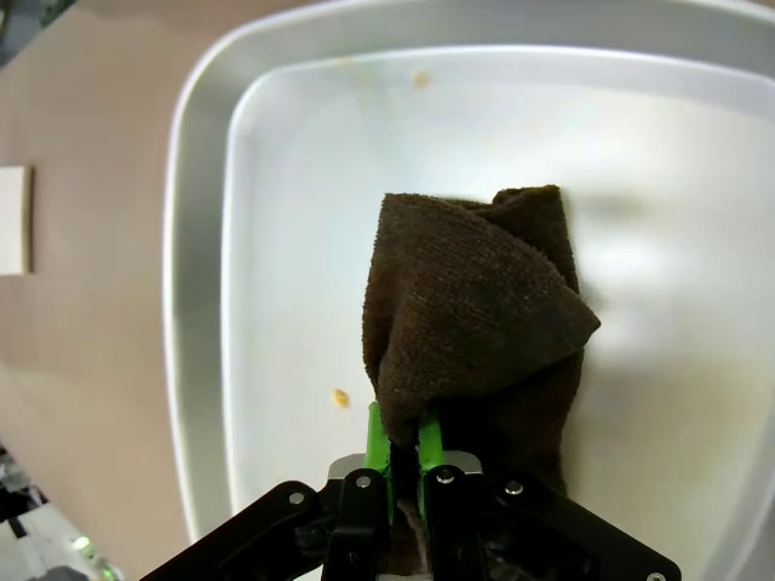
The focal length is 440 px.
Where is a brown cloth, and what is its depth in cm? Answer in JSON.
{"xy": [480, 326], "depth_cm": 11.5}
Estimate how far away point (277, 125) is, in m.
0.188
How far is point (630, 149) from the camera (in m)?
0.131
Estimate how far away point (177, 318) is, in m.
0.197
